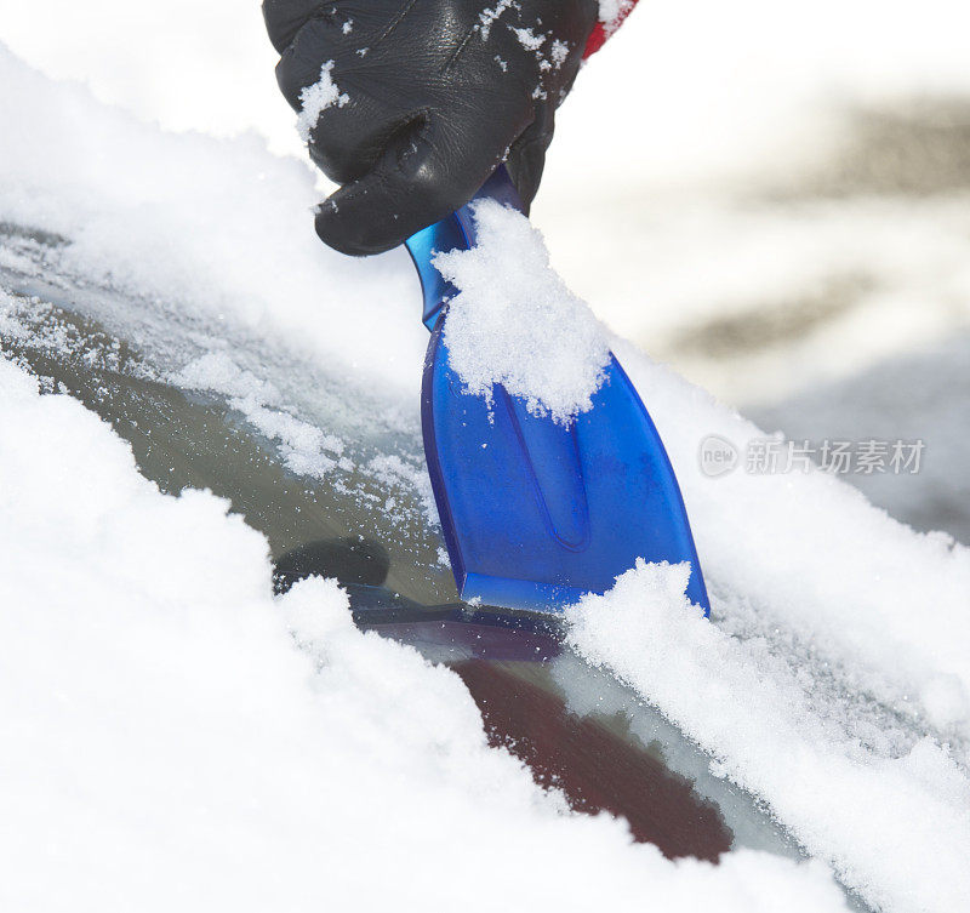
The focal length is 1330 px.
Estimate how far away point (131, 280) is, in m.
0.56
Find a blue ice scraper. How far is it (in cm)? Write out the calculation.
Location: (541, 469)
Edge pixels: (410, 240), (610, 586)
Apparent size = √((610 - 410)² + (586 - 240)²) = 400 px
Real size ≈ 14.4 cm
Depth = focal length · real size / apparent size = 1330 · 14.4 / 400 = 47.9 cm
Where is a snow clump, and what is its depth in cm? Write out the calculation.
Location: (520, 319)
Edge pixels: (472, 210), (571, 418)
Apparent size = √((571 - 472)² + (418 - 210)²) = 230 px
Real size ≈ 8.4 cm
Depth = focal length · real size / apparent size = 1330 · 8.4 / 230 = 48.6 cm
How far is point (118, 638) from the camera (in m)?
0.38
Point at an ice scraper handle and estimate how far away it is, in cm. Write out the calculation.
Location: (454, 240)
Edge pixels: (422, 319), (505, 166)
Apparent size = √((505 - 422)² + (319 - 166)²) = 174 px
Real size ≈ 6.5 cm
Depth = focal length · real size / apparent size = 1330 · 6.5 / 174 = 49.7 cm
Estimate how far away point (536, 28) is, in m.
0.48
